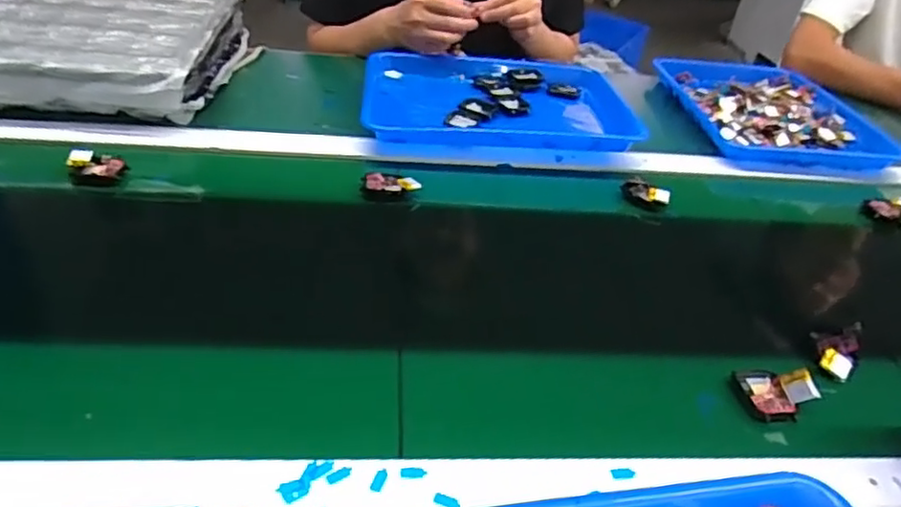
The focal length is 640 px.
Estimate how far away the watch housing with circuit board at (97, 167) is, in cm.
63.6
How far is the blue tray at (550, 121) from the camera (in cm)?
83.1
